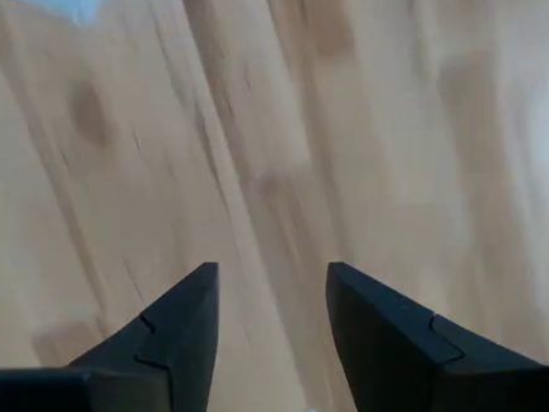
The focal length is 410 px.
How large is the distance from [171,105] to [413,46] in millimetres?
144

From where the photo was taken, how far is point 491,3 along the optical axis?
0.838 ft

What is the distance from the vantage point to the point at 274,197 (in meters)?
0.23

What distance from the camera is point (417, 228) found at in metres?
0.26

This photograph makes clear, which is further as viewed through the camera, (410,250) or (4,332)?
(410,250)

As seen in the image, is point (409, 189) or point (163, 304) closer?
point (163, 304)

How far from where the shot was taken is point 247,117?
0.23 metres

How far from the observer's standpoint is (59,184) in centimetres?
20.6

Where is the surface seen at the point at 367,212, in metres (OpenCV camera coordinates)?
(0.054, 0.004, 0.248)

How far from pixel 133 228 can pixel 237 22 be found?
0.410ft

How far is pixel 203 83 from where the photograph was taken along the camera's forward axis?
0.22 metres

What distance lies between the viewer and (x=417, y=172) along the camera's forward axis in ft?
0.83

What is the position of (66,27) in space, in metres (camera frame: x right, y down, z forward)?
(-0.106, -0.091, 0.201)

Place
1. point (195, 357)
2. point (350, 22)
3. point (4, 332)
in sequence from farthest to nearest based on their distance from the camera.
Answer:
point (350, 22) > point (4, 332) > point (195, 357)

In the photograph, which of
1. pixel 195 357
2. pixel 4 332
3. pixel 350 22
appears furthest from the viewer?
pixel 350 22

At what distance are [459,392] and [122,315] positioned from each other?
19.9 centimetres

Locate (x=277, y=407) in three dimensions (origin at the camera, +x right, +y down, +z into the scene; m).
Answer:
(0.001, 0.119, 0.244)

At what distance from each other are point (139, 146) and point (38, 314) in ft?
0.34

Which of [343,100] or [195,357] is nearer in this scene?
[195,357]

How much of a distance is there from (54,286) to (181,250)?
0.229ft

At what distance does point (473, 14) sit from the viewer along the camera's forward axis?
9.97 inches

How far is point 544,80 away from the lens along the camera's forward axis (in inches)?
10.55

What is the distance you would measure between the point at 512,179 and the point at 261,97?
0.547 ft
